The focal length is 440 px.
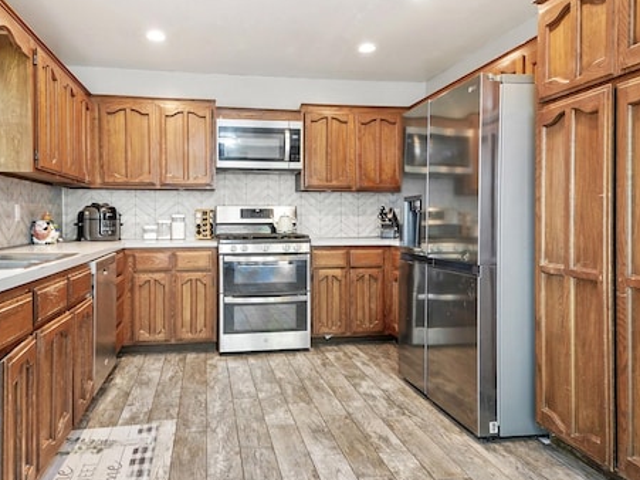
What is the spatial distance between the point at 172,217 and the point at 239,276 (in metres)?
1.02

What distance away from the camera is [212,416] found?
8.16 ft

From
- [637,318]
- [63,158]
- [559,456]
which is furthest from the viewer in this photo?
[63,158]

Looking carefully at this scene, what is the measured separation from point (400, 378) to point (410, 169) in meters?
1.49

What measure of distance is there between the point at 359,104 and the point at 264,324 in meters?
2.45

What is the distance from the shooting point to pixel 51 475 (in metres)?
1.84

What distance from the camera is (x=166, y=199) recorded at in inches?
164

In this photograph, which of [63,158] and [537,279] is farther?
[63,158]

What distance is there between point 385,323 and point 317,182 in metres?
1.47

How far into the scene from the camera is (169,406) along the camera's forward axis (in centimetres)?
259

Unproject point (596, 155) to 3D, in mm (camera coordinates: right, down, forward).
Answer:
(1134, -353, 1929)

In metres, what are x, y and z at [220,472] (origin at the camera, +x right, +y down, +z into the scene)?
(-0.45, 1.03, 1.94)

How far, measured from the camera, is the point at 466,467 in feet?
6.88

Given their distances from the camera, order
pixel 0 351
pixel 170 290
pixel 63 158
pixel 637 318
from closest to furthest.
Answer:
pixel 0 351 < pixel 637 318 < pixel 63 158 < pixel 170 290

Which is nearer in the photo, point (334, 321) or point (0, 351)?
point (0, 351)

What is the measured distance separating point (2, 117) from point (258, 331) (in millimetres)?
2440

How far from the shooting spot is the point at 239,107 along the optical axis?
165 inches

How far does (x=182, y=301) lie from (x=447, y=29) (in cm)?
301

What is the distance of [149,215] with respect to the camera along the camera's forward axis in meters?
4.13

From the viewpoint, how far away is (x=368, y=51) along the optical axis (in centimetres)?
372

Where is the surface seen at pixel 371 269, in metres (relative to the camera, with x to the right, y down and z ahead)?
(0.46, 0.27, 4.13)

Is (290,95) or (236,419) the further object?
(290,95)

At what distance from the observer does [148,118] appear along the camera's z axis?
12.4 feet
